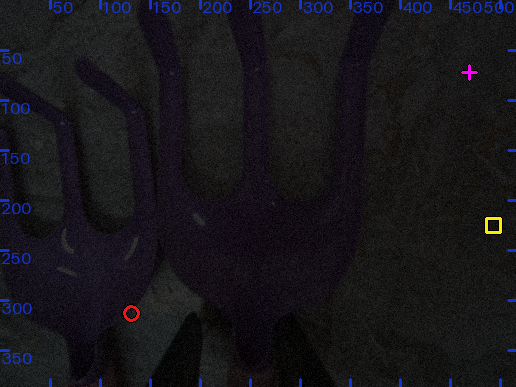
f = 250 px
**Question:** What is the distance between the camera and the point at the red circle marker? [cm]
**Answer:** 11 cm.

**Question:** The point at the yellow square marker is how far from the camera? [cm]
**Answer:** 9 cm.

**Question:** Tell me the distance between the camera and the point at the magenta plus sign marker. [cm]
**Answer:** 8 cm.

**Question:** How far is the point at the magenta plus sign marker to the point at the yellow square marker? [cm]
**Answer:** 5 cm.

